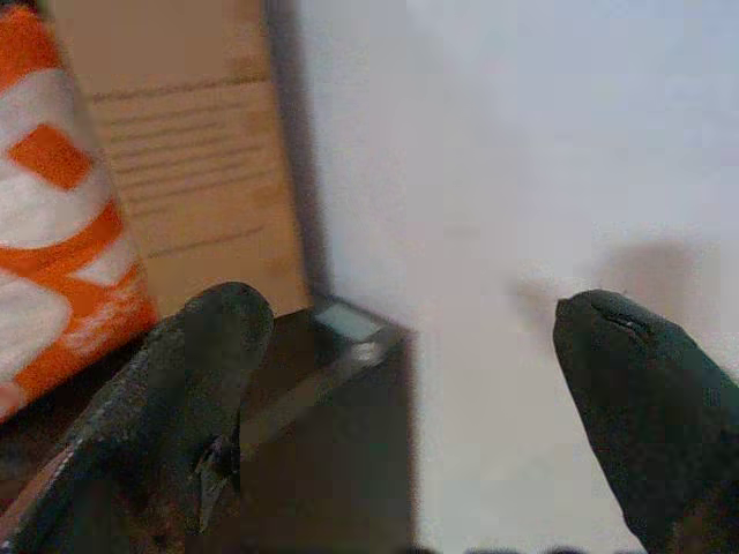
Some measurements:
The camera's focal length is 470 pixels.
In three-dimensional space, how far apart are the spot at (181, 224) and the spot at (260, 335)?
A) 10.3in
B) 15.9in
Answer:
B) 15.9in
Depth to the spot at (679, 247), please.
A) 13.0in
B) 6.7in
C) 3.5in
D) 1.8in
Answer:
A) 13.0in
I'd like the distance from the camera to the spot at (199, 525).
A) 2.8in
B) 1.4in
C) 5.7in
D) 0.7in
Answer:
A) 2.8in
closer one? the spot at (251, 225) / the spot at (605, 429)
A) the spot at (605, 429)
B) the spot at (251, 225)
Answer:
A) the spot at (605, 429)
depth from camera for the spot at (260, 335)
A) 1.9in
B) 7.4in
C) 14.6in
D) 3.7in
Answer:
D) 3.7in
